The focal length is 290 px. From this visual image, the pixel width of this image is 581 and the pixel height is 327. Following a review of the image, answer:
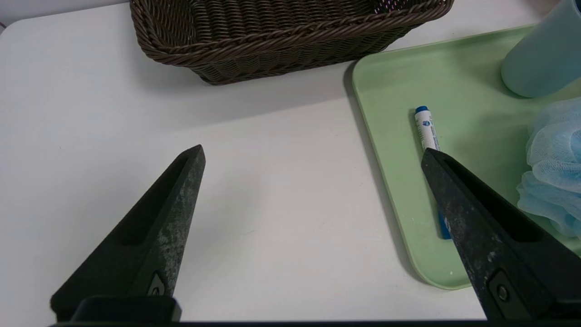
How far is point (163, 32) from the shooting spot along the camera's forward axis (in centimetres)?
28.0

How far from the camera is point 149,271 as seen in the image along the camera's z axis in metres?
0.072

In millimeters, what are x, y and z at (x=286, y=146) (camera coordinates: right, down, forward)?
(-4, -21, 328)

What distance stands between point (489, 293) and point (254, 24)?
14.74 inches

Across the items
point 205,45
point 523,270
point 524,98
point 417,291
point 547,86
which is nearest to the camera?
point 523,270

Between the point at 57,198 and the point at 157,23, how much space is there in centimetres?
21.4

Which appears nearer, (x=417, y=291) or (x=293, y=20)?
(x=417, y=291)

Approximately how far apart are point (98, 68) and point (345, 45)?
30.6cm

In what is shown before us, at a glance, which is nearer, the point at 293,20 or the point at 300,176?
the point at 300,176

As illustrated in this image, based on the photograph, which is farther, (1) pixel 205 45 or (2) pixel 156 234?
(1) pixel 205 45

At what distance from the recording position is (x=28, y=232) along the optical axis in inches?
11.87

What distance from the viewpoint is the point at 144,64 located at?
14.43 inches

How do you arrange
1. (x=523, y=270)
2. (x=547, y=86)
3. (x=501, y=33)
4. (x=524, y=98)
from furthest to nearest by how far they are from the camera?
1. (x=501, y=33)
2. (x=524, y=98)
3. (x=547, y=86)
4. (x=523, y=270)

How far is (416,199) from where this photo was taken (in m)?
0.305

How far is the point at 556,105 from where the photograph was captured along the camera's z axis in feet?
0.887

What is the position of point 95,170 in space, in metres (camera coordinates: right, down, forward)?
(-0.216, 0.006, 0.322)

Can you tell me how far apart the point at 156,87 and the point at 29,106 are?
15.4 centimetres

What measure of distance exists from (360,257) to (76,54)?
42.6cm

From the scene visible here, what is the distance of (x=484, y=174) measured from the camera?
0.313 metres

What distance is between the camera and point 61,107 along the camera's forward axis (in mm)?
349

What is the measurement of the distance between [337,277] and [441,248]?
0.108 meters

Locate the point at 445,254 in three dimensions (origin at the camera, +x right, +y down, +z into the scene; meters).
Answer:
(0.154, 0.088, 0.287)

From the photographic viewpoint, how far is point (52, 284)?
0.285 metres
